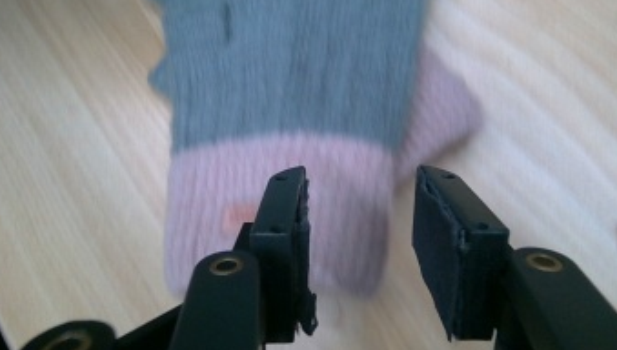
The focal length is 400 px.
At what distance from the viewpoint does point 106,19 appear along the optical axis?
197mm

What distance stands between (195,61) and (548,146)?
0.15 meters

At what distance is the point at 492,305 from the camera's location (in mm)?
73

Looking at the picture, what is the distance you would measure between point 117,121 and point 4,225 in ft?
0.23

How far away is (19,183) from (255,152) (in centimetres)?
12.2

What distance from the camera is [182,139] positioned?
15.5cm

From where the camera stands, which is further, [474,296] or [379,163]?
[379,163]

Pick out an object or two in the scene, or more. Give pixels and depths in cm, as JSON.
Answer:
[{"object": "pink cuff", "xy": [348, 208], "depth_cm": 14.2}]

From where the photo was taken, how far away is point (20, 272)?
18.0 centimetres

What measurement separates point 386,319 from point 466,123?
0.08 metres

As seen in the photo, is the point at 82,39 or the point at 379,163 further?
the point at 82,39

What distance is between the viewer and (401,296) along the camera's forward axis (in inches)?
5.84

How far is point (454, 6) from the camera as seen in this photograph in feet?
0.55

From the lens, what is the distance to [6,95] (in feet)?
0.66

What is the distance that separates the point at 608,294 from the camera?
137 millimetres

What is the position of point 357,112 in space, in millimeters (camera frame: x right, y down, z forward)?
(19, -24, 149)

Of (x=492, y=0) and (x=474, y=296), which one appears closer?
(x=474, y=296)

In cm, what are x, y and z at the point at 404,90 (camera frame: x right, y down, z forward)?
(3.8, -3.3, 15.1)
